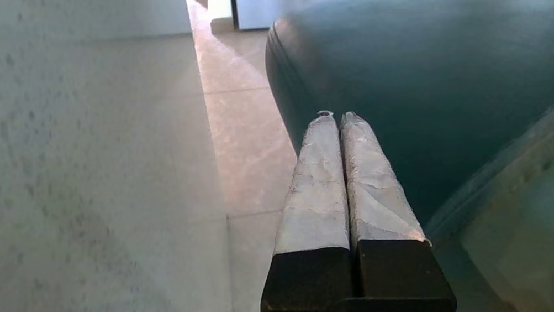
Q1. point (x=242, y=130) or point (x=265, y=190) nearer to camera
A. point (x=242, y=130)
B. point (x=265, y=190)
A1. B

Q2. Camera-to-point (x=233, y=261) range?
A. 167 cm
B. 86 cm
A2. B

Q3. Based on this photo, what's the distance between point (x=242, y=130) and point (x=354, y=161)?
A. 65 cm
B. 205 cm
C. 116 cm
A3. C

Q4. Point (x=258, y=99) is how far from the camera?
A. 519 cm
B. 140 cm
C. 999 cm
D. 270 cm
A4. B

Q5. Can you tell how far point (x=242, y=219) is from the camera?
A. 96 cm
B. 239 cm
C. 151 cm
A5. A

